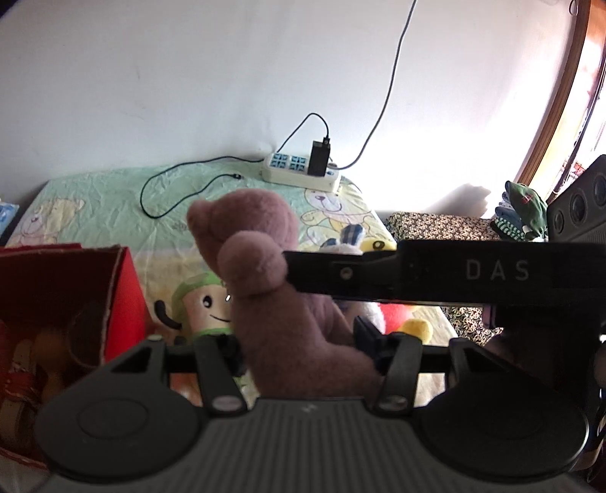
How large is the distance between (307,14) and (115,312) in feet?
2.002

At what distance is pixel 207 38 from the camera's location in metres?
0.428

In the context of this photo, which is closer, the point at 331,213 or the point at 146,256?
the point at 146,256

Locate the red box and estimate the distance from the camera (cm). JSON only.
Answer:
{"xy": [120, 288], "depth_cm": 20.3}

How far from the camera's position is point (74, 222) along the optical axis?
40.9 cm

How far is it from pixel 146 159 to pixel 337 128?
1.549ft

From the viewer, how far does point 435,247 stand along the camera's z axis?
9.2 centimetres

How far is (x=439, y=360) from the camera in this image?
3.43 inches

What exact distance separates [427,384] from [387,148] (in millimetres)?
628

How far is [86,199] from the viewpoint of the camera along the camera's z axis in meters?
0.458

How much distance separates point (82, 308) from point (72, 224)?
0.268 m

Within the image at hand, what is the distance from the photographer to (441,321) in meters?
0.409

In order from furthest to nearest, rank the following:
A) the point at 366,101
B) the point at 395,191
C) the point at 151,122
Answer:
the point at 395,191 > the point at 366,101 > the point at 151,122

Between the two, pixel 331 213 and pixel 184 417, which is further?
pixel 331 213

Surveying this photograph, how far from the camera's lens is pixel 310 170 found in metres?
0.571

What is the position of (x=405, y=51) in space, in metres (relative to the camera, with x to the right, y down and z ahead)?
(0.245, -0.480, 0.542)

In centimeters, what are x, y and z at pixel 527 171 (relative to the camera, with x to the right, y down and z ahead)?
(100.7, -34.6, 94.4)

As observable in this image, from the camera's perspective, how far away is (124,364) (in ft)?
0.243
